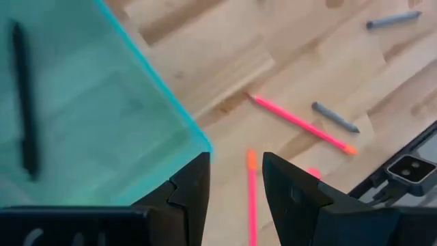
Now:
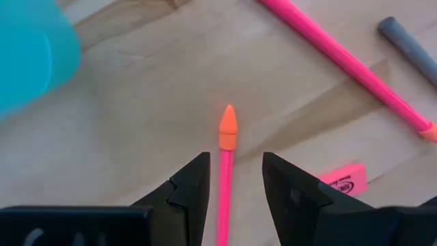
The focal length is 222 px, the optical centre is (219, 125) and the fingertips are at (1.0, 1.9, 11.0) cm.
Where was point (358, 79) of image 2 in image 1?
[307, 129]
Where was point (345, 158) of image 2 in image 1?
[308, 167]
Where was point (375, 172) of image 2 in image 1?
[325, 172]
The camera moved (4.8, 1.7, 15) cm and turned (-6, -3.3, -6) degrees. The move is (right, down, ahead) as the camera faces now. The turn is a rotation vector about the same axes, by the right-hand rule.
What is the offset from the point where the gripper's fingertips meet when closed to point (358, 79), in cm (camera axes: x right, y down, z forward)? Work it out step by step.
Same point in image 1: (307, 129)
Lens distortion: small
With the camera's turn undone = (307, 129) rotated by (6, 3.3, 6) degrees = (323, 116)
Disparity in y = 116 − 79 = 37 px
Pixels from centre = 116 − 125 = -9 px
Depth = (focal length × move down − pixels from centre × move ahead) ÷ disparity = (222 × 1.7 − (-9) × 15) ÷ 37 = (377.4 − (-135)) ÷ 37 = 512.4 ÷ 37 = 13.8 cm
Right of the camera = (x − centre x) × depth ÷ focal length = (358 − 219) × 13.8 ÷ 222 = 8.6 cm
Down from the camera = (y − centre y) × depth ÷ focal length = (79 − 125) × 13.8 ÷ 222 = -2.9 cm
From the fingertips = (right, down, depth) − fingertips = (8.6, -2.9, 13.8) − (1.0, 1.9, 11.0) = (7.6, -4.8, 2.8) cm
Would the fingertips close on that exact spot? no
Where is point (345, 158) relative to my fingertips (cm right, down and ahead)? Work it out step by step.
Same point in image 1: (308, 167)
Lens distortion: small
With the camera's turn undone = (308, 167) rotated by (6, 3.3, 6) degrees = (318, 154)
Disparity in x = 318 − 345 = -27 px
Pixels from centre = 318 − 219 = 99 px
Depth = (focal length × move right − pixels from centre × move ahead) ÷ disparity = (222 × 4.8 − 99 × 15) ÷ (-27) = (1065.6 − 1485) ÷ (-27) = -419.4 ÷ (-27) = 15.5 cm
Right of the camera = (x − centre x) × depth ÷ focal length = (345 − 219) × 15.5 ÷ 222 = 8.8 cm
Down from the camera = (y − centre y) × depth ÷ focal length = (158 − 125) × 15.5 ÷ 222 = 2.3 cm
From the fingertips = (right, down, depth) − fingertips = (8.8, 2.3, 15.5) − (1.0, 1.9, 11.0) = (7.8, 0.4, 4.5) cm
Would the fingertips close on that exact spot? no
